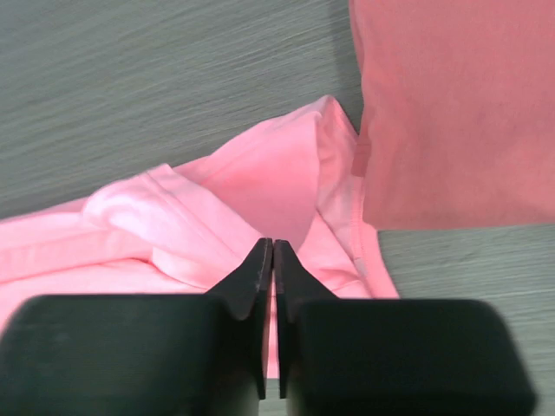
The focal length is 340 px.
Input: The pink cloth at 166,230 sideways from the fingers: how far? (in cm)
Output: Looks like 9.3cm to the left.
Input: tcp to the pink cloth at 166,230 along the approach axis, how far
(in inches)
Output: About 3.5in.
